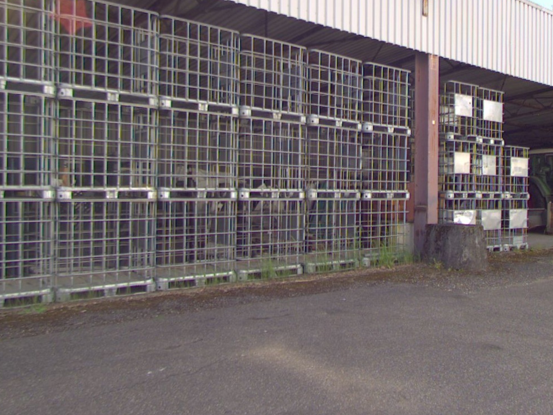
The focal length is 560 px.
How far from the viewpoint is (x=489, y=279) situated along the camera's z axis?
839cm

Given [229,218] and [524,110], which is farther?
[524,110]

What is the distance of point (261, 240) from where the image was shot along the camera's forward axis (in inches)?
379

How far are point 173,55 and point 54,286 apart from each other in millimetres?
3109

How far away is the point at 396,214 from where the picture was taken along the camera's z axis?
12.0 meters

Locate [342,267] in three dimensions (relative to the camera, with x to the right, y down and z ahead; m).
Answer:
(1.09, 0.95, 9.08)

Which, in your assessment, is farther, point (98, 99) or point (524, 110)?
point (524, 110)

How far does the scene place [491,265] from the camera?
9721 millimetres

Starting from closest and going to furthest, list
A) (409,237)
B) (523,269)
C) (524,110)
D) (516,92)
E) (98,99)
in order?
(98,99) → (523,269) → (409,237) → (516,92) → (524,110)

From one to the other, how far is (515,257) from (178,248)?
23.3 feet

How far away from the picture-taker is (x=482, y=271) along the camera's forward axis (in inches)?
363

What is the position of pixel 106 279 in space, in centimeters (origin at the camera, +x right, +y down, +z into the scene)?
(-218, 89, 739)

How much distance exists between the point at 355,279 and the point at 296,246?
218 centimetres

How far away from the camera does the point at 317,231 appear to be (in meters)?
10.2

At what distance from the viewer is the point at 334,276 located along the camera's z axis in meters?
8.67

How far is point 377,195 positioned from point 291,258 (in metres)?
2.45

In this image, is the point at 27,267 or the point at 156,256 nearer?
the point at 156,256

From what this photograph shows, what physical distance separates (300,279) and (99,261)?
2.91 m

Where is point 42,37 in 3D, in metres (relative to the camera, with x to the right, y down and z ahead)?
(-2.60, -1.83, 6.38)

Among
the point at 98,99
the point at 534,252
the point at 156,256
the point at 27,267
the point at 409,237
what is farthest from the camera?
the point at 534,252

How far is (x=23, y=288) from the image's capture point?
6.72 m

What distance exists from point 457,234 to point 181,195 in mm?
4776

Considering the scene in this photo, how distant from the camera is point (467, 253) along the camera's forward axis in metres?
9.50
